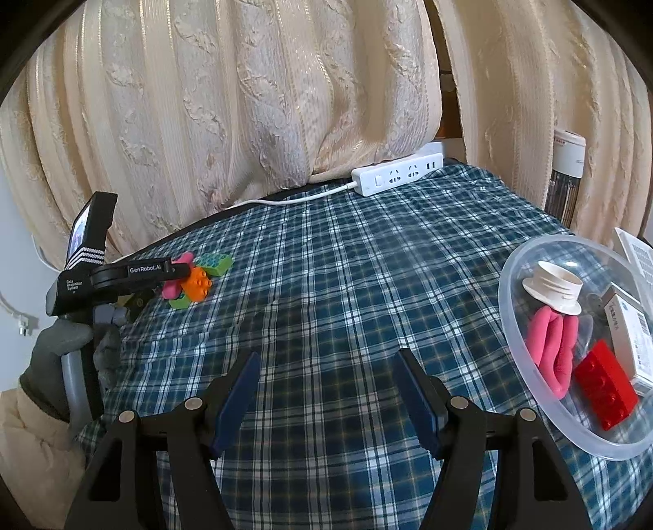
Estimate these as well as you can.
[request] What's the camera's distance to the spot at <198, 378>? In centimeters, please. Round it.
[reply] 20 centimetres
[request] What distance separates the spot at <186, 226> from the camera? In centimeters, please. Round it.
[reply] 52 centimetres
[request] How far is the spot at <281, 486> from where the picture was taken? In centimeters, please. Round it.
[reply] 12 centimetres
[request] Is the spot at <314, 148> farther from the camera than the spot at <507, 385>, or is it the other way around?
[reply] the spot at <314, 148>
